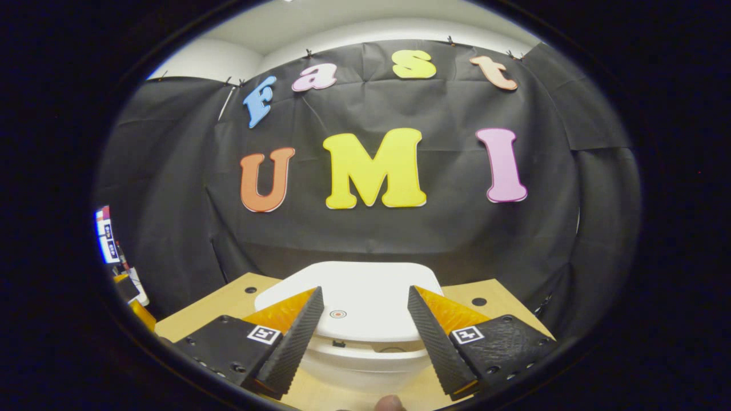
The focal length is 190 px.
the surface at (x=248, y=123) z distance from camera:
68.9 centimeters
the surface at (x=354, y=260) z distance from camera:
65.0 centimeters
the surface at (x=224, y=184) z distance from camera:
70.8 centimeters
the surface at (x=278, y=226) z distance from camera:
68.2 centimeters
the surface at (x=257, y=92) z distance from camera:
67.0 centimeters
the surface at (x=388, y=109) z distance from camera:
55.9 centimeters
